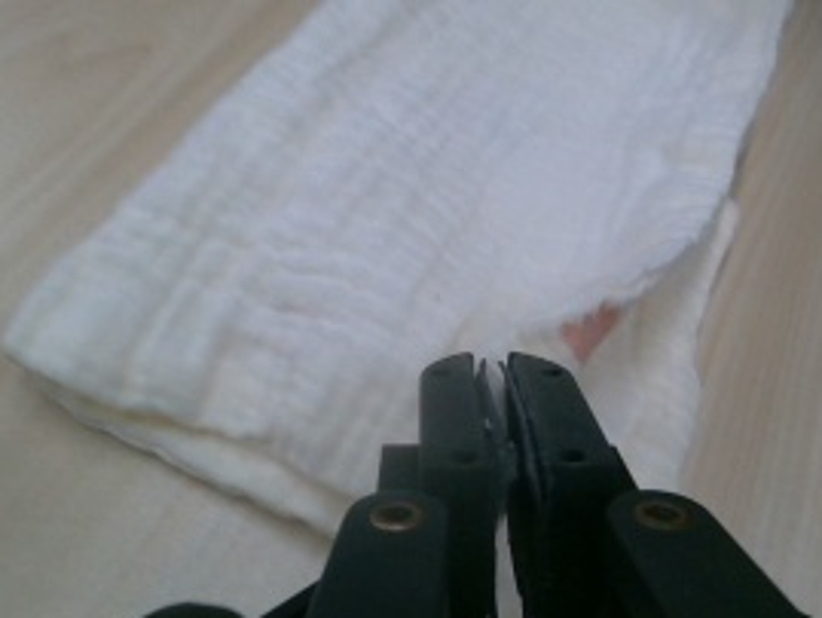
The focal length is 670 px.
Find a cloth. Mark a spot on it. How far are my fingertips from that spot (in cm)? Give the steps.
Where the fingertips would meet: pixel (484, 411), depth ≈ 11.4 cm
Cloth: pixel (423, 185), depth ≈ 18.4 cm
Ahead = object depth - fingertip depth = 18.4 - 11.4 = 7.0 cm
Right of the fingertips ≈ -1.1 cm
Down from the fingertips ≈ -5.8 cm
Straight-line distance = √(ahead² + right² + down²) = √(7.0² + (-1.1)² + (-5.8)²) = 9.2 cm
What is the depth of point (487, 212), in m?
0.183
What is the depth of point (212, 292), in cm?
15.7
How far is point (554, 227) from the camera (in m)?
0.184
